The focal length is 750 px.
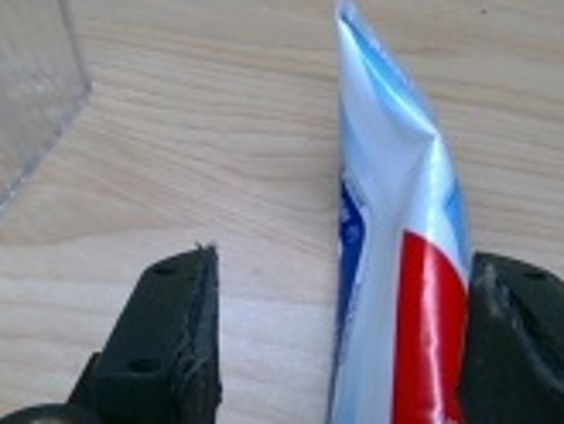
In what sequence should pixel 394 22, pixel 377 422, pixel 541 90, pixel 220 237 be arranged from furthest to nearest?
pixel 394 22 → pixel 541 90 → pixel 220 237 → pixel 377 422

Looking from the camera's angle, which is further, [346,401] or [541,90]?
[541,90]

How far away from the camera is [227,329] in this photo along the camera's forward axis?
0.201 m

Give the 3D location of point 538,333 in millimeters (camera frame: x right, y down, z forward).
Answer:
(29, 14, 82)

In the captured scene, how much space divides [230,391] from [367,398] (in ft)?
0.157

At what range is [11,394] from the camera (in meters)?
0.193

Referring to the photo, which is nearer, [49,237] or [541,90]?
[49,237]

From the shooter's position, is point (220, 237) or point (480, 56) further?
point (480, 56)

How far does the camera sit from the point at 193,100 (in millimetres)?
254

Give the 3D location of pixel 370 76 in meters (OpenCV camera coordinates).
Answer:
(0.022, -0.033, 0.190)

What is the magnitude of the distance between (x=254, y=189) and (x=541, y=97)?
0.324ft

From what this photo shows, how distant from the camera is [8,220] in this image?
0.228 meters

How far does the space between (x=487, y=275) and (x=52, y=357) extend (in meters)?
0.139

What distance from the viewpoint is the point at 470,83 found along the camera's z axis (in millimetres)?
252

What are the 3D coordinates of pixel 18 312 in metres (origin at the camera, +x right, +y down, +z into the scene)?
(-0.074, 0.029, 0.208)

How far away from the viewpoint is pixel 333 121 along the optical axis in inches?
9.65

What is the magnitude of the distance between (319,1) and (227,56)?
42 mm

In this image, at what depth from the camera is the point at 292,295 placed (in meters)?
0.206

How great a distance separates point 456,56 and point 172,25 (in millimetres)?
102

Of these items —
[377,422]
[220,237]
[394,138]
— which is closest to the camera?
[377,422]

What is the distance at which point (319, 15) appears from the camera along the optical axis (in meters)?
0.277

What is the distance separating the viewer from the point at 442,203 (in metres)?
0.168
